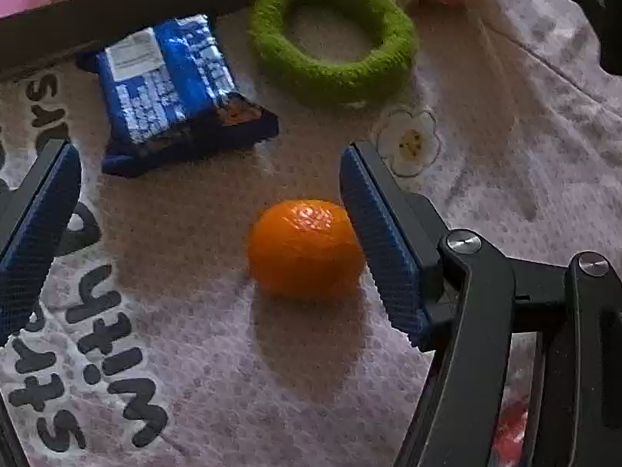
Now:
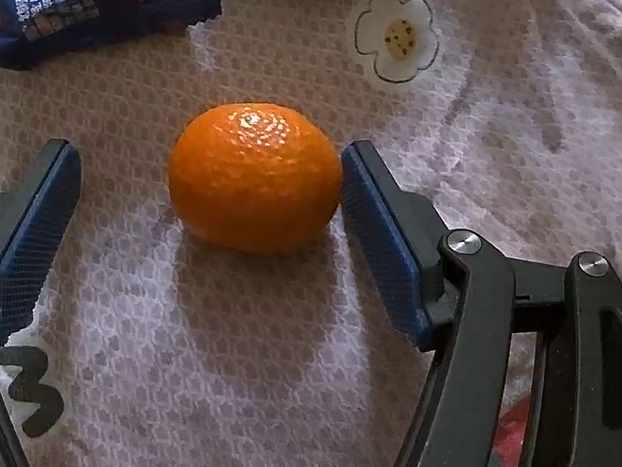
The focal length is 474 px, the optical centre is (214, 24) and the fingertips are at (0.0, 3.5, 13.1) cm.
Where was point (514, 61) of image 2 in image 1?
[500, 153]
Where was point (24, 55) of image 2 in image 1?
[135, 168]
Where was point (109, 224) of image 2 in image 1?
[200, 287]
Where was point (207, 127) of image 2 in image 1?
[275, 217]
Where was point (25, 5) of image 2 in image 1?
[137, 132]
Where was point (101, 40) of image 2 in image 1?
[191, 155]
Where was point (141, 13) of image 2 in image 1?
[221, 135]
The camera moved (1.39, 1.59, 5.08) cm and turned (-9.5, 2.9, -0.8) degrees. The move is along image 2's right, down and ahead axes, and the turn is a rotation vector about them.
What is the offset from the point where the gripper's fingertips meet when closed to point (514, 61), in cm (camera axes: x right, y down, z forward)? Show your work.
In image 1: (500, 153)
Lens distortion: too large to triangulate
Estimated depth ≈ 13.7 cm
Right of the camera ≈ 10.2 cm
Down from the camera ≈ 1.3 cm
From the fingertips = (right, down, depth) - fingertips = (10.2, 1.3, 13.7) - (0.0, 3.5, 13.1) = (10.2, -2.2, 0.6) cm
Between the fingers? no
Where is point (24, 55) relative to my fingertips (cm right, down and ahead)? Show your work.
In image 1: (135, 168)
Lens distortion: too large to triangulate
Estimated depth ≈ 12.4 cm
Right of the camera ≈ -5.3 cm
Down from the camera ≈ 0.9 cm
From the fingertips = (right, down, depth) - fingertips = (-5.3, 0.9, 12.4) - (0.0, 3.5, 13.1) = (-5.3, -2.6, -0.7) cm
Between the fingers? no
